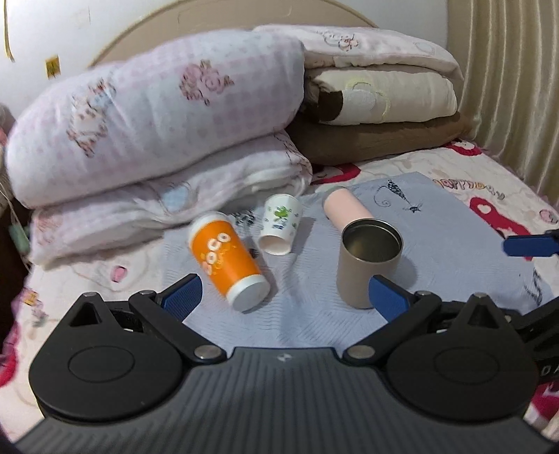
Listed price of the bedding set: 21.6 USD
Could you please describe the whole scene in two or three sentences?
Several cup-like objects, including an orange and white one, a small white one, a pink one and a metallic one, rest on a blue-grey cloth spread over a bed. Floral pillows are piled behind them against a curved headboard, with a curtain at the right. Black gripper parts fill the bottom of the view.

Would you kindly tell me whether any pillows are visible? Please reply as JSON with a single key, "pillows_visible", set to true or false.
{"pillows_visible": true}

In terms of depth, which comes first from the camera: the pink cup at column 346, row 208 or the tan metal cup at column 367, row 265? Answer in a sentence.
The tan metal cup is closer to the camera.

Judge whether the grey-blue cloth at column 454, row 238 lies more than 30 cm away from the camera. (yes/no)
Yes

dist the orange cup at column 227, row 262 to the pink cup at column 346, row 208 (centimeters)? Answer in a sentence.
It's about 20.7 cm.

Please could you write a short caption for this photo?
A black gripper faces an assortment of cups on a bed with floral bedding.

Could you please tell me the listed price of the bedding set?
21.6 USD

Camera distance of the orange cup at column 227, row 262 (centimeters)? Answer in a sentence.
It's about 32.8 cm away.

